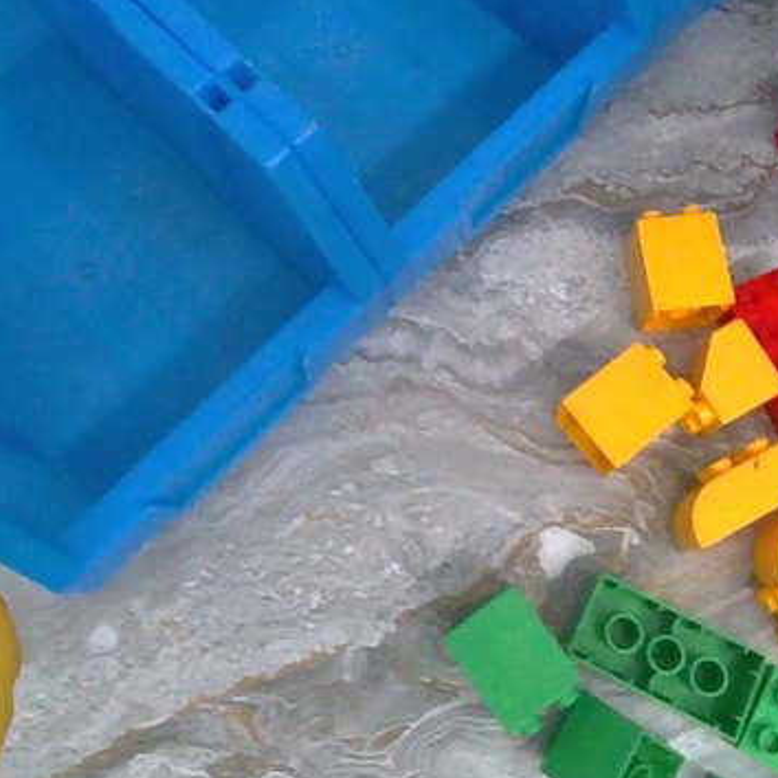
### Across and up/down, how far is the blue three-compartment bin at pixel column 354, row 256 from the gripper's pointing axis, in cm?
Move 3.0 centimeters to the left and 3.9 centimeters down.

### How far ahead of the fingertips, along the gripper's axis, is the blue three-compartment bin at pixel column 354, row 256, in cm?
Roughly 20.7 centimeters ahead of the tips.

